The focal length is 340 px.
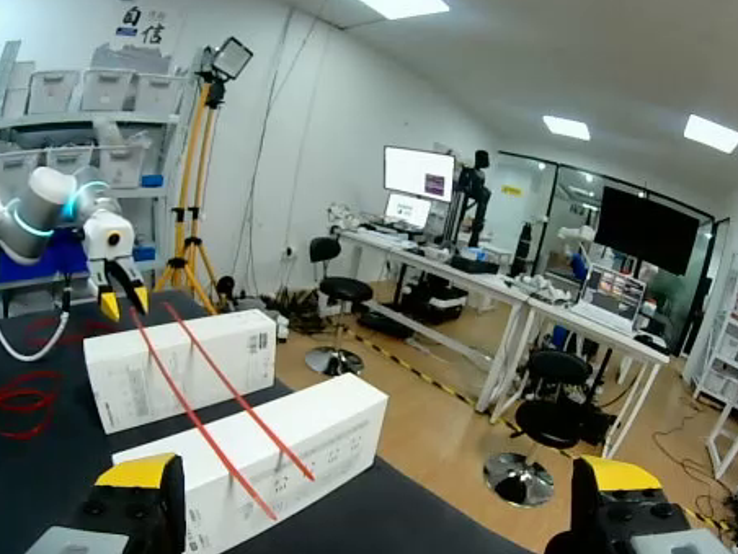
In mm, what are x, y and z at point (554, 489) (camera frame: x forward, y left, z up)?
(1244, -893, -997)

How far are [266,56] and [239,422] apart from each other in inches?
113.63

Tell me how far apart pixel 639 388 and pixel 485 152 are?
279.4 cm

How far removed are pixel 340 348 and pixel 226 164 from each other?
1643 mm

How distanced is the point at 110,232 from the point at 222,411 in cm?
32.9

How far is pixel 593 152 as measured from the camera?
167.37 inches

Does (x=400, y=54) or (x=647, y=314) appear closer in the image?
(x=647, y=314)

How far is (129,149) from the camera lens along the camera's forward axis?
136.1 centimetres

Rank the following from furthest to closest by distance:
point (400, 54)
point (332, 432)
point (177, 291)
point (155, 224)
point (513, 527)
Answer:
point (400, 54) > point (155, 224) > point (513, 527) > point (177, 291) > point (332, 432)

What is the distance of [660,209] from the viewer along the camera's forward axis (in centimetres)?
135.0

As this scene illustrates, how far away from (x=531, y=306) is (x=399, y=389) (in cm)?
92.8

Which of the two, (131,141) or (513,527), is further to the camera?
(131,141)

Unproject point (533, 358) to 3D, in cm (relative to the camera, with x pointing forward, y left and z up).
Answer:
(140.8, -74.6, -35.8)

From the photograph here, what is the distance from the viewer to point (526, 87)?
307.6cm

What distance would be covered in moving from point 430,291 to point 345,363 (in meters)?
1.396

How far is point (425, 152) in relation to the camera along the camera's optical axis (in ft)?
7.784

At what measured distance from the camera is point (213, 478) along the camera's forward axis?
20.3 centimetres

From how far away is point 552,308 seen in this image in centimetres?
152.8

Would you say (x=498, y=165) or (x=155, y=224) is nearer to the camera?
(x=155, y=224)

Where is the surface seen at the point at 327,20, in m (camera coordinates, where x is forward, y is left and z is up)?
(2.520, 0.396, 2.383)

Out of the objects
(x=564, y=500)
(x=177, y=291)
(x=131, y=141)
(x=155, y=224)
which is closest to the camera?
(x=177, y=291)

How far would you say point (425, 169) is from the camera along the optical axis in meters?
2.428

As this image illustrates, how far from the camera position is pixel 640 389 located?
234.4cm
